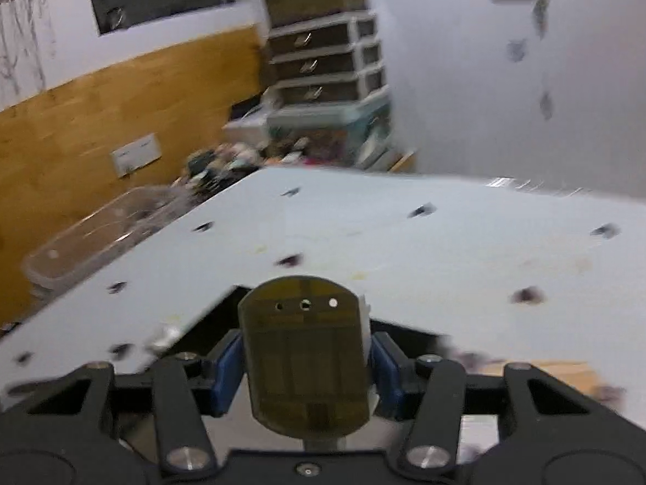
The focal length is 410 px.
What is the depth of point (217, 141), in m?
1.479
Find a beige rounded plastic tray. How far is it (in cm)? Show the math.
Location: (305, 363)
Edges: (297, 275), (319, 441)
Apparent size = sqrt((319 - 297)^2 + (441 - 275)^2) = 167 px
Physical size ≈ 5.0 cm
Distance from the camera = focal length * physical size / apparent size = 410 * 5.0 / 167 = 12.3 cm
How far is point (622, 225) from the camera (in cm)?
41.2
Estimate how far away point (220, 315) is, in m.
0.349
